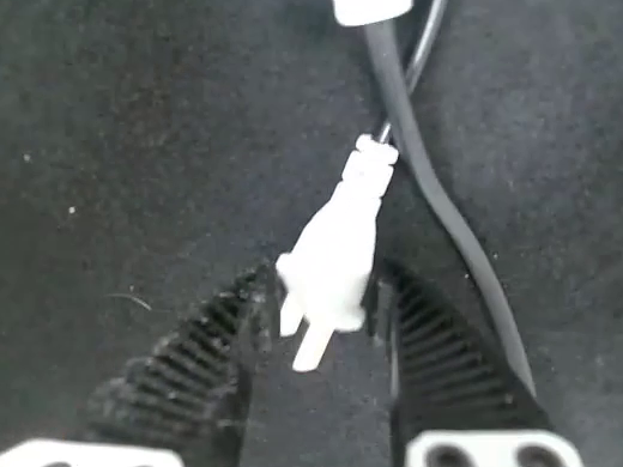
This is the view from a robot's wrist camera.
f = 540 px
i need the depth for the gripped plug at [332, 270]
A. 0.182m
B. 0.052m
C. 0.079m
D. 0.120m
D

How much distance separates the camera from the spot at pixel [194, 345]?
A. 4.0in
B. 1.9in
A

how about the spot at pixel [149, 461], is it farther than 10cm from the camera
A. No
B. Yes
A

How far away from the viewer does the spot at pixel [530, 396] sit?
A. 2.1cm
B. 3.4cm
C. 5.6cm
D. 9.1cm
D

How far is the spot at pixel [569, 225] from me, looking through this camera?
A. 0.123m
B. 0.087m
A

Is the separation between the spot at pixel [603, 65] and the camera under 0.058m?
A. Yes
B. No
B

